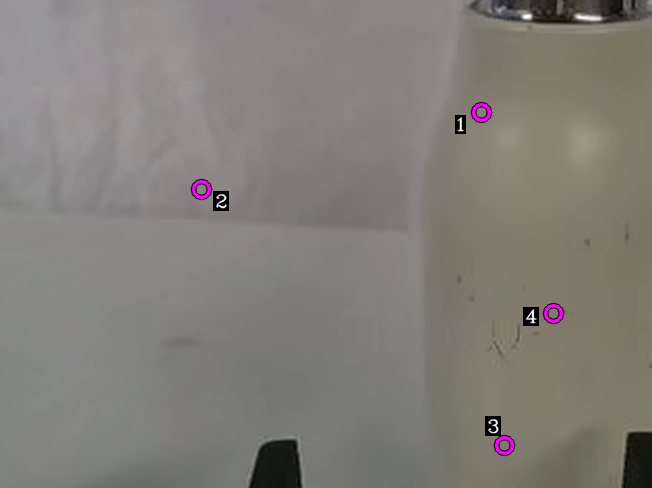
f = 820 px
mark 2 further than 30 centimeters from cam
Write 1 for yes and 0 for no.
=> 1
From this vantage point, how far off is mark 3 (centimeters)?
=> 19.6 centimeters
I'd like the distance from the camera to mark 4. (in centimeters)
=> 17.5 centimeters
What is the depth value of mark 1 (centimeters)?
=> 17.5 centimeters
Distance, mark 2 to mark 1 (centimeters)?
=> 49.4 centimeters
